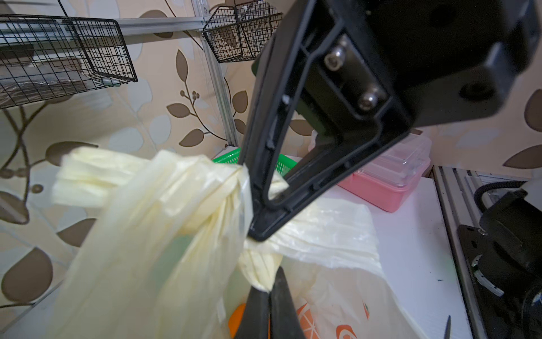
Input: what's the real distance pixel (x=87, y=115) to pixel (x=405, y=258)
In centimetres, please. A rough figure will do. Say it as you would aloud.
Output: Seventy-two centimetres
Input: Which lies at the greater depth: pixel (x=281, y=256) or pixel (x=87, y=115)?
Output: Pixel (x=87, y=115)
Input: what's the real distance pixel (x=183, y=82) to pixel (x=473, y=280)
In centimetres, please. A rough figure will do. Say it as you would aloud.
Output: Eighty-two centimetres
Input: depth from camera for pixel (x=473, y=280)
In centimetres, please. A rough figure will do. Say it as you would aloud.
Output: Thirty-one centimetres
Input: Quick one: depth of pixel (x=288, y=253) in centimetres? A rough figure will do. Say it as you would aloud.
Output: Ten centimetres
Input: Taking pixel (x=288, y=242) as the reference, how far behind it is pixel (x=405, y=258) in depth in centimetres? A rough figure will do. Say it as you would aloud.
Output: Twenty-five centimetres
